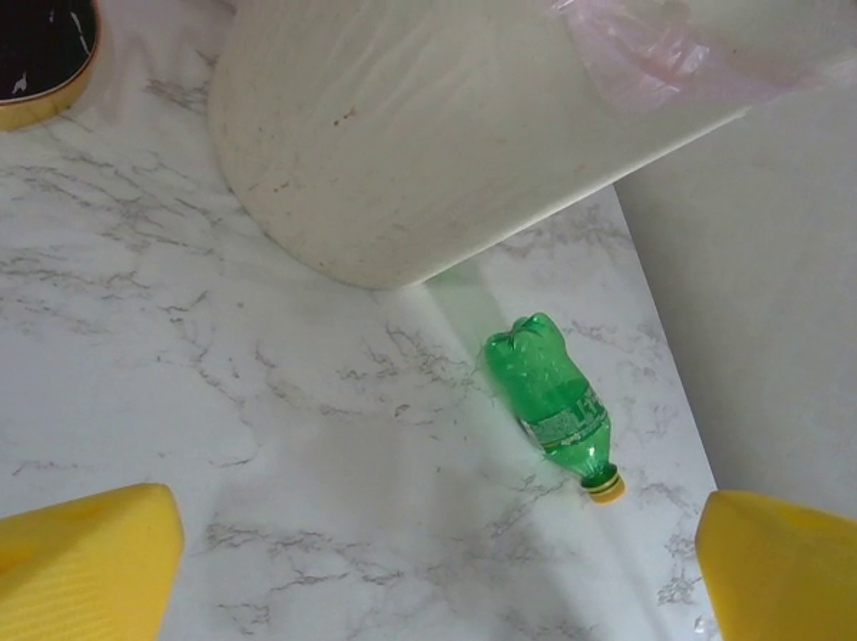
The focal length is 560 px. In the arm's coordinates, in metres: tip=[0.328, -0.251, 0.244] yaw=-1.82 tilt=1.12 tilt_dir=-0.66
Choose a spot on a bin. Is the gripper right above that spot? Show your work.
Bin: pixel (450, 131)
Where the gripper would land: (121, 571)
Error right in the image ≈ 0.054 m
Error up in the image ≈ 0.175 m
Image right, in the arm's axes = (cos(yaw), sin(yaw)) = (cos(-1.82), sin(-1.82)) = (-0.247, -0.969)
Image up, in the arm's axes = (-sin(yaw), cos(yaw)) = (0.969, -0.247)
Move = error right · image right + error up · image up = 0.054 · (-0.247, -0.969) + 0.175 · (0.969, -0.247) = (0.156, -0.096) m
Goal = tip + move = (0.328, -0.251) + (0.156, -0.096) = (0.484, -0.347) m
Length of the move = √(0.156² + (-0.096)²) = 0.183 m
Lined up (within 0.02 m)? 0.183 ≥ 0.02, so no
